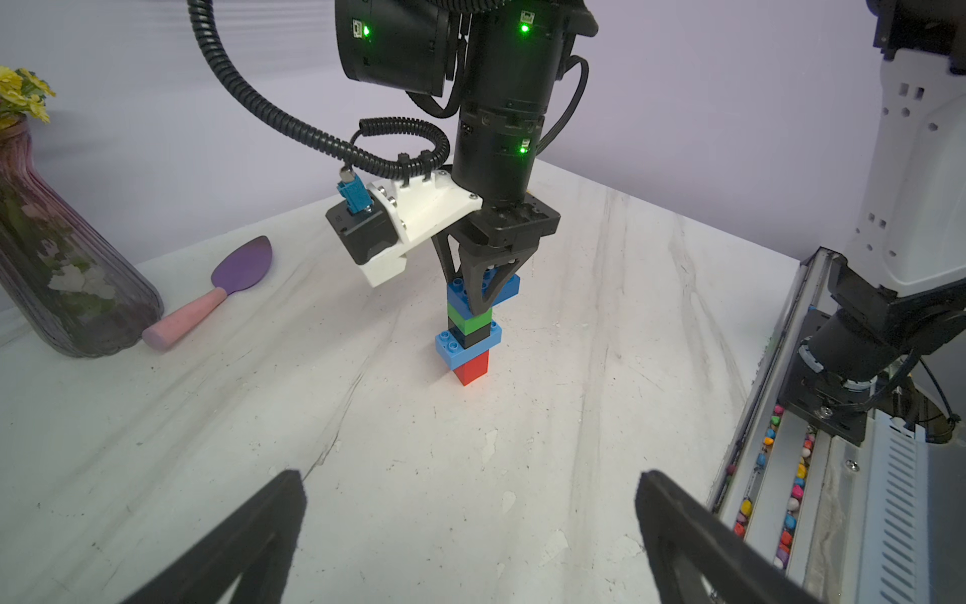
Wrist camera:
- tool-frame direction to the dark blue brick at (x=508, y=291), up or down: down
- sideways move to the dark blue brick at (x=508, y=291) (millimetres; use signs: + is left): -30
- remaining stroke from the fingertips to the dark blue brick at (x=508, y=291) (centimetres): 22.8
